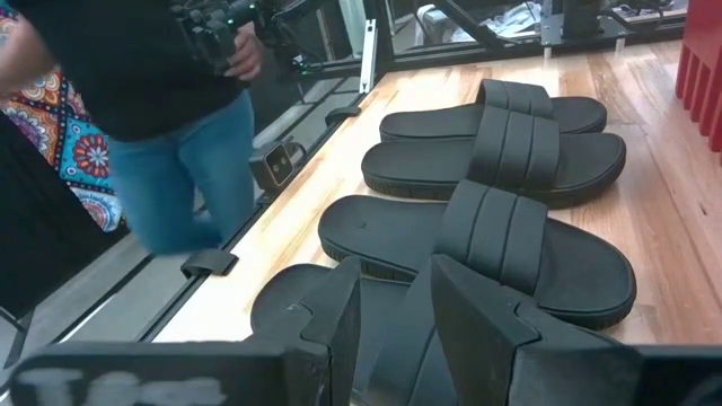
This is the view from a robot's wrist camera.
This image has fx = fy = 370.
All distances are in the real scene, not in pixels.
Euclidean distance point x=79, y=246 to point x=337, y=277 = 233.0 cm.
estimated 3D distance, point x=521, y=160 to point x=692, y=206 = 13.7 cm.
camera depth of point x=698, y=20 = 33.6 cm.
